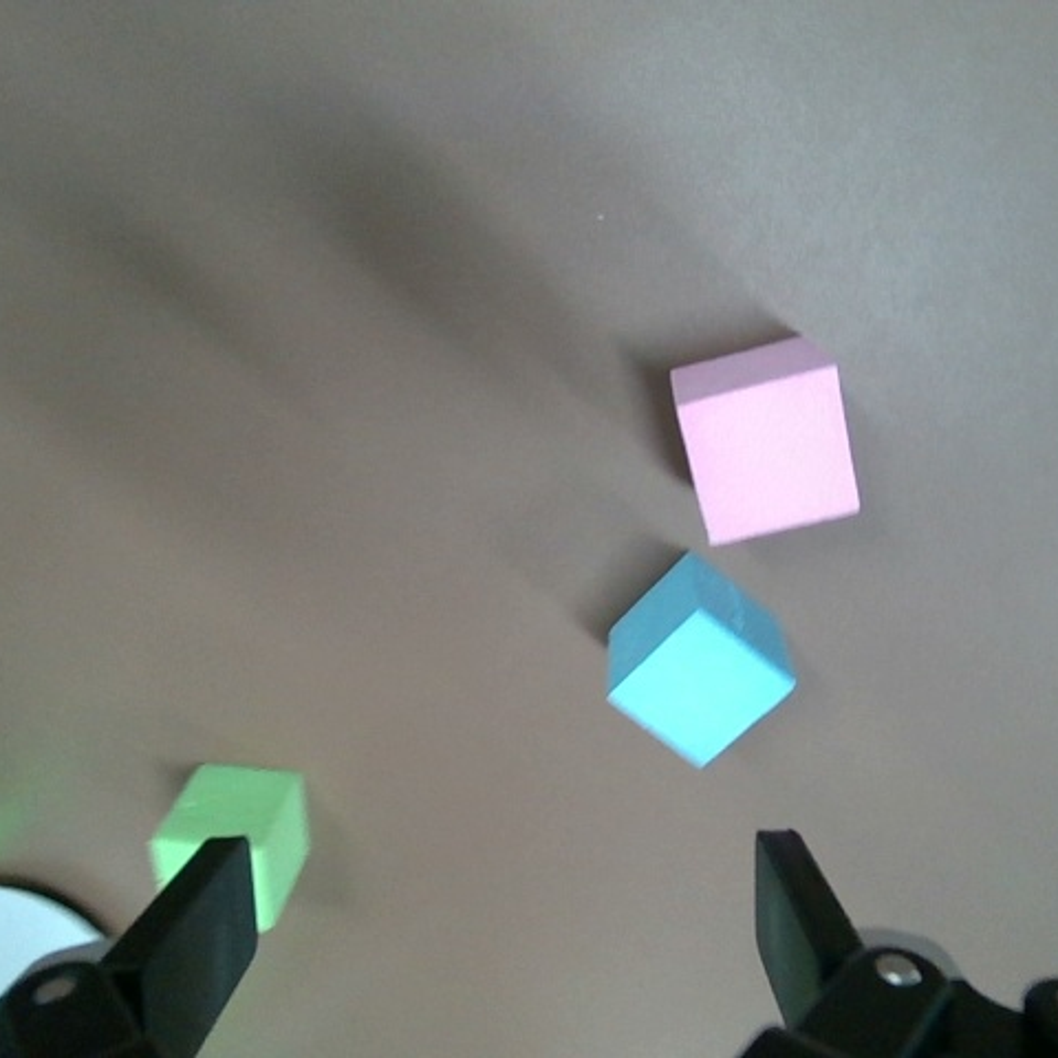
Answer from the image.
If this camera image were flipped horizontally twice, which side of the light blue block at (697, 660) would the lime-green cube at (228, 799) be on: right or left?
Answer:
left
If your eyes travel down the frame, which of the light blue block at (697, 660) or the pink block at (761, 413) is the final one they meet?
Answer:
the light blue block
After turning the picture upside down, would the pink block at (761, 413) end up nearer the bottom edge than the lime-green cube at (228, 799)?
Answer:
yes
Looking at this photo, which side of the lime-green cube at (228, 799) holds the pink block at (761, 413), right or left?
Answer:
right
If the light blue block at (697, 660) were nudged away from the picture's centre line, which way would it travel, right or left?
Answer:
right
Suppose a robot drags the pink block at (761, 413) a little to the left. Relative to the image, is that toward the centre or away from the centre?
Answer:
toward the centre
